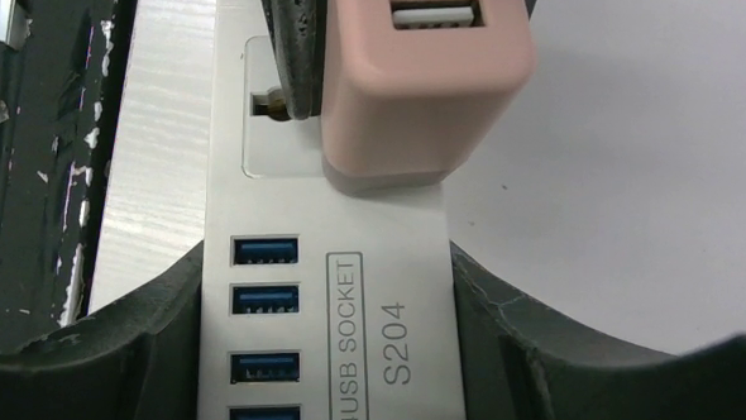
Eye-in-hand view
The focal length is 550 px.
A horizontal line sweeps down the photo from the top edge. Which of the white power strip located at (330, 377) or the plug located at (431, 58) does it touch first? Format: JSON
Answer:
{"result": "the plug"}
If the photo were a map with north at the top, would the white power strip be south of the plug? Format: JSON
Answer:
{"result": "yes"}
